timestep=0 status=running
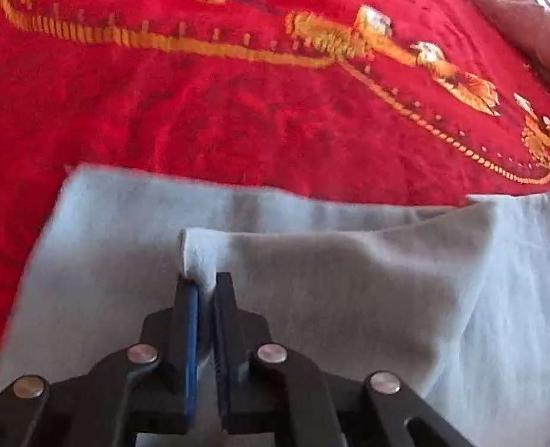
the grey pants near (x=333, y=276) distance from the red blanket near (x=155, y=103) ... 127 millimetres
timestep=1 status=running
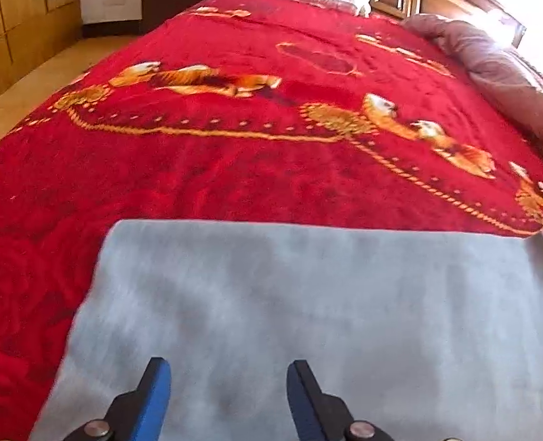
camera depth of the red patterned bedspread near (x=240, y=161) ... 241 millimetres
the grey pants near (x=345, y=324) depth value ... 158 millimetres
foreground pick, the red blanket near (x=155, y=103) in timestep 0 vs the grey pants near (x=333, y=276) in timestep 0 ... The grey pants
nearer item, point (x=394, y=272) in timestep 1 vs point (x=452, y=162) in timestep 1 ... Point (x=394, y=272) in timestep 1
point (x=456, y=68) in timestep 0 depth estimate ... 364 millimetres
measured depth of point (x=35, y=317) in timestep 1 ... 131 millimetres
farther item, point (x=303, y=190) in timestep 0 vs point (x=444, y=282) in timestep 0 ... Point (x=303, y=190) in timestep 0
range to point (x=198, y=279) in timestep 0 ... 116 millimetres
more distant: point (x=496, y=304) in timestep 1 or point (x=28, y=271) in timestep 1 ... Point (x=496, y=304) in timestep 1
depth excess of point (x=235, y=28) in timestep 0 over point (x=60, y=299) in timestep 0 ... 128 millimetres
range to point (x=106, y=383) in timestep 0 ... 64 millimetres
